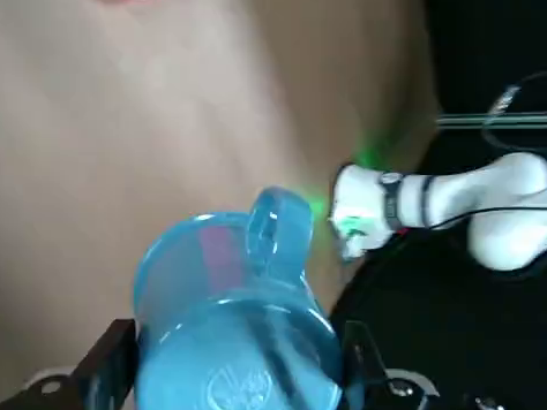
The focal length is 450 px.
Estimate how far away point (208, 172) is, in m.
0.68
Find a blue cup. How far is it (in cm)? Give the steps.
Position in the image: (241, 362)
Endpoints: (139, 325), (328, 323)
Apparent size = sqrt((328 - 139)**2 + (325 - 323)**2) = 189 px
Physical size ~ 5.7 cm
Depth = focal length * physical size / apparent size = 450 * 5.7 / 189 = 13.6 cm
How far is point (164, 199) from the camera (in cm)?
61.5
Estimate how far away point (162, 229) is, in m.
0.62
